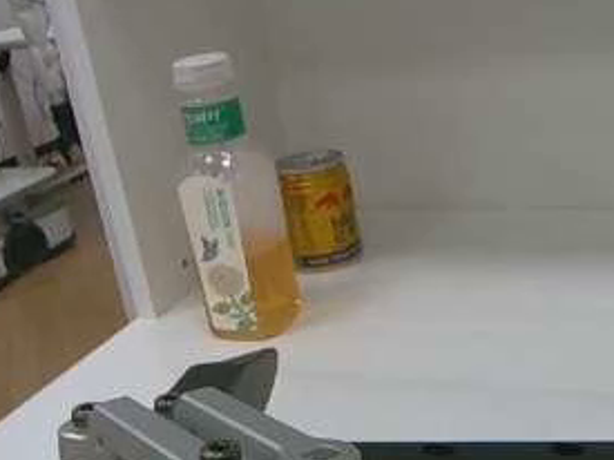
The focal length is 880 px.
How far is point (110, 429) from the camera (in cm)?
16.2
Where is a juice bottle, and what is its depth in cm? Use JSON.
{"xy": [231, 202], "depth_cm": 59.6}
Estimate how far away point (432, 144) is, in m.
0.822
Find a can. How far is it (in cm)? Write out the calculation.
Position in the image: (318, 206)
Edge pixels: (310, 153), (330, 265)
Apparent size = √((330 - 310)² + (265 - 153)²) = 114 px
Real size ≈ 9.5 cm
Distance = focal length · real size / apparent size = 880 · 9.5 / 114 = 73.3 cm
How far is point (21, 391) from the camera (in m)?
2.155
